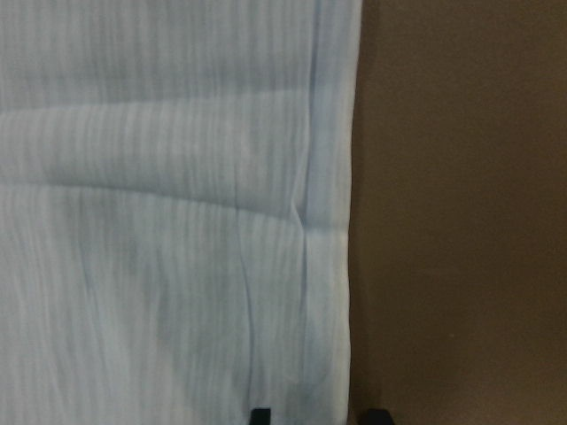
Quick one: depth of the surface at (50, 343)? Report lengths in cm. 15.7 cm
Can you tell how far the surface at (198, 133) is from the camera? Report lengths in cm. 14.0 cm
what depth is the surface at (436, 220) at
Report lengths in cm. 14.1 cm
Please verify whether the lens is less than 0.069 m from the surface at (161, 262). No
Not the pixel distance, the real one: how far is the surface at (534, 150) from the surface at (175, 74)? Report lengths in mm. 122 mm
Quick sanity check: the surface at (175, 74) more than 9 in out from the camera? No
